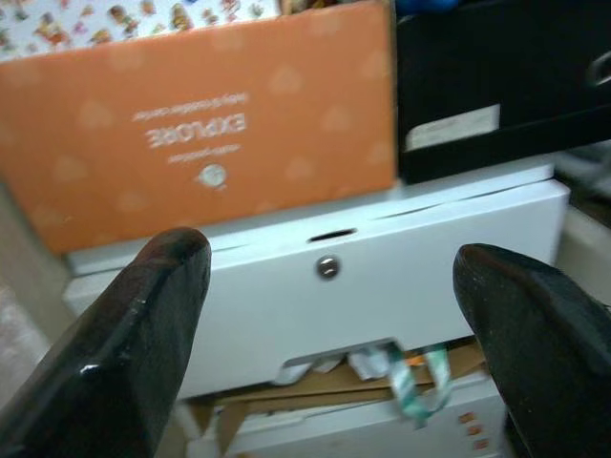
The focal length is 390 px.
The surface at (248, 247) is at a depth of 13.3 in.
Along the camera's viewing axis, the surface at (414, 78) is 10.8 in out.
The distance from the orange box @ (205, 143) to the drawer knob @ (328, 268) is 5.7 in.
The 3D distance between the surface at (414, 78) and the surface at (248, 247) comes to 7.3 in.
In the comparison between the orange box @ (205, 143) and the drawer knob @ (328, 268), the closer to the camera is the orange box.
